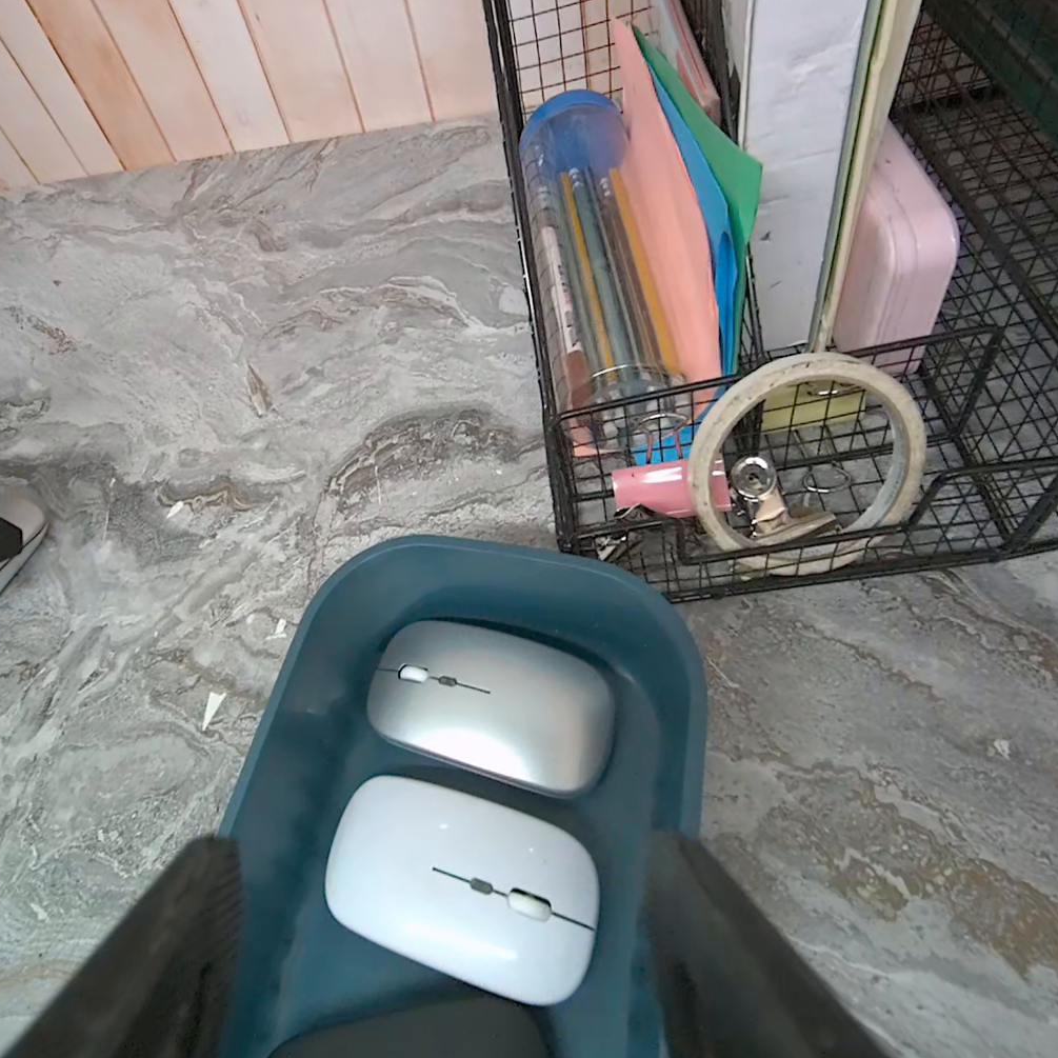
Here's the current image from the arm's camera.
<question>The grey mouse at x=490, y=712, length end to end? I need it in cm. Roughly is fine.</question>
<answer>11 cm.</answer>
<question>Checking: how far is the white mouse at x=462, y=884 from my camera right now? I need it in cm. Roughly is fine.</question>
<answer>27 cm.</answer>
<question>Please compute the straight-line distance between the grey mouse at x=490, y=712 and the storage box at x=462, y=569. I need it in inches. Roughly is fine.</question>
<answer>2 in.</answer>
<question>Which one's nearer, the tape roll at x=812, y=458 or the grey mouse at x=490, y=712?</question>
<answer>The grey mouse.</answer>
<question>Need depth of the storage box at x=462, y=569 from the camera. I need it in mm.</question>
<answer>309 mm.</answer>
